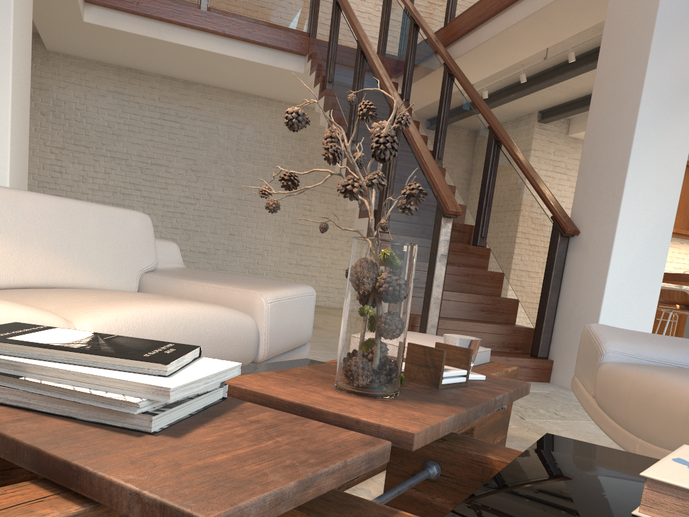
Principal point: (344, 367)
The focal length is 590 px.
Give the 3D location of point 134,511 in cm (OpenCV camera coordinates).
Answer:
(-19, 13, 54)

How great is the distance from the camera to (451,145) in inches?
216

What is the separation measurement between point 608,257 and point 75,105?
7007 mm

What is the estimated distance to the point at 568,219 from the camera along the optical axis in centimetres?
395

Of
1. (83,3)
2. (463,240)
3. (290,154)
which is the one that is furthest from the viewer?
(290,154)

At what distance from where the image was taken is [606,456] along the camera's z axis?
3.31 feet

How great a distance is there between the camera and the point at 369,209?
102 centimetres

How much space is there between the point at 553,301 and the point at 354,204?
6.48ft

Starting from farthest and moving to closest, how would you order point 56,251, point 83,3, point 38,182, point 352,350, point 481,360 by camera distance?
1. point 38,182
2. point 83,3
3. point 56,251
4. point 481,360
5. point 352,350

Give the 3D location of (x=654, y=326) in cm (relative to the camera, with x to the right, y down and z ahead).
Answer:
(457, -61, 865)

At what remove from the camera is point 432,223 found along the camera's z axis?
12.6 feet

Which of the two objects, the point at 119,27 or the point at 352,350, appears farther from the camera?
the point at 119,27

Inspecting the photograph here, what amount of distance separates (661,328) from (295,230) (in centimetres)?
564

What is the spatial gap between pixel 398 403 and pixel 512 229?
152 inches

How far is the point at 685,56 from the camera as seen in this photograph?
3.51 meters

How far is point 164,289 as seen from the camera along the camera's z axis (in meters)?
2.50

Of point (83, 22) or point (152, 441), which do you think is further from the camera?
point (83, 22)

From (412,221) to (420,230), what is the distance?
0.50 feet

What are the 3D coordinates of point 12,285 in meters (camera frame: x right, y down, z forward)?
(-1.18, -0.29, 2.08)

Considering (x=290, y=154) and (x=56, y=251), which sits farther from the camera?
(x=290, y=154)

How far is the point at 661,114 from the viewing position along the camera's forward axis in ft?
11.6

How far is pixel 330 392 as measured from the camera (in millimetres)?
1057

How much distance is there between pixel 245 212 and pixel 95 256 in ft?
21.1
